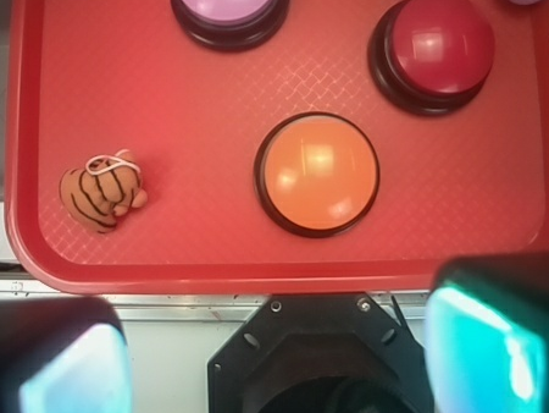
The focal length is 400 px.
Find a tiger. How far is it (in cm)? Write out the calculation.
Location: (104, 194)
Opposite edges: (71, 212), (138, 167)
Size in the image = √((138 − 71)² + (212 − 167)²) = 81 px
True size ≈ 5.4 cm
Depth = focal length × true size ÷ size in the image = 400 × 5.4 ÷ 81 = 26.7 cm
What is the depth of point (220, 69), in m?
0.30
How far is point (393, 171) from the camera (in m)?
0.30
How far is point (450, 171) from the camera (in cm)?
29.7
